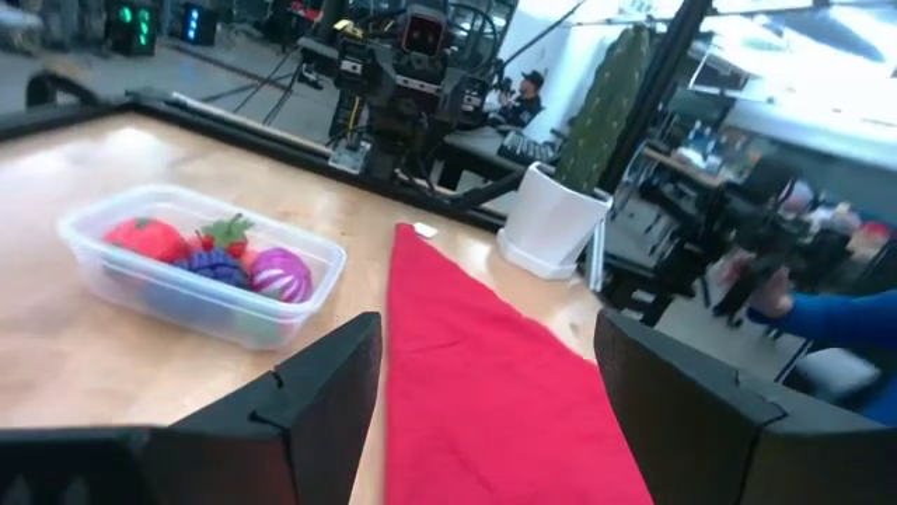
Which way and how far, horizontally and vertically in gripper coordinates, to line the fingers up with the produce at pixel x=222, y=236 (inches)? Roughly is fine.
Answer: To center the produce at pixel x=222, y=236 on the tool axis, the gripper moves 7 in to the left and 2 in down.
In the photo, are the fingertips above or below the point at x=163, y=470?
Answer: The fingertips appear above the point at x=163, y=470 in the photo.
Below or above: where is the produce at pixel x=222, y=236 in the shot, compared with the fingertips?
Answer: The produce at pixel x=222, y=236 appears above the fingertips in the shot.
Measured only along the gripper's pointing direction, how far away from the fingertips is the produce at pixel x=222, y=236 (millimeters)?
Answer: Along the tool axis, the produce at pixel x=222, y=236 sits beyond the tool tip by 237 mm.
